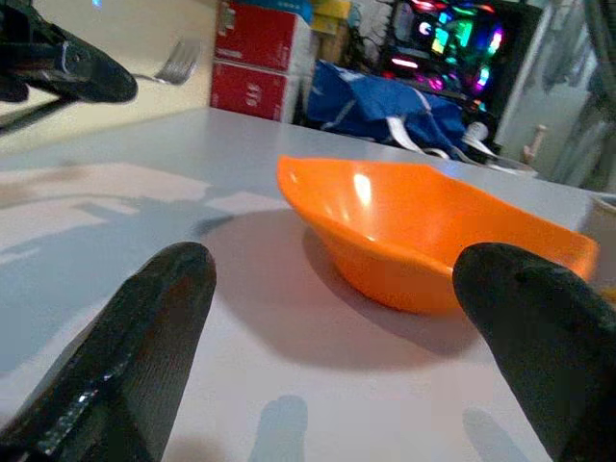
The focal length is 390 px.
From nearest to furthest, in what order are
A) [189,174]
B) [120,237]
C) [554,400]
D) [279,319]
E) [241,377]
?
1. [554,400]
2. [241,377]
3. [279,319]
4. [120,237]
5. [189,174]

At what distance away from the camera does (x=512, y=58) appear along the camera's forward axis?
1.122 metres

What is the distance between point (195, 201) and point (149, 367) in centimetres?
27.8

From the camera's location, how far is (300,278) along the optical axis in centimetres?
24.6

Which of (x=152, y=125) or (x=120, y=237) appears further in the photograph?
(x=152, y=125)

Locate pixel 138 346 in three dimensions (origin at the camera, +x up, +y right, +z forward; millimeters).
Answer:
(-19, -26, 60)

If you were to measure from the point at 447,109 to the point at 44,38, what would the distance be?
874mm

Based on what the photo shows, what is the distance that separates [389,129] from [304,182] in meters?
0.632

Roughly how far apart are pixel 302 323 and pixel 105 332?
15.3 cm

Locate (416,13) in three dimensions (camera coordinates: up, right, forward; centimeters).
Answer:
(64.2, 33.3, 118.0)

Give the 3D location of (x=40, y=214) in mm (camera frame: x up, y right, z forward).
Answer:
(7, -179, 260)

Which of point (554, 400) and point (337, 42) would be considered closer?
point (554, 400)

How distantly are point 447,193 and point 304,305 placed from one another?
16.2cm

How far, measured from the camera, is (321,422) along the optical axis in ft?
0.499

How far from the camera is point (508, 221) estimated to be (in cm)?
27.7

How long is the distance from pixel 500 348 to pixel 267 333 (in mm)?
129

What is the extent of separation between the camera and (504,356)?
8.4 centimetres

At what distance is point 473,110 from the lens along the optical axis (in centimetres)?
102.2

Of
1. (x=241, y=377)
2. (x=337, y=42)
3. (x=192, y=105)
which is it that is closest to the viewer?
(x=241, y=377)

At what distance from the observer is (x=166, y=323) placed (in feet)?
0.230

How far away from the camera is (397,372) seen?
0.187 metres

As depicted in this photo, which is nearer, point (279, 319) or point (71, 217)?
point (279, 319)

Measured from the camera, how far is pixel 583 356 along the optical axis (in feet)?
0.202
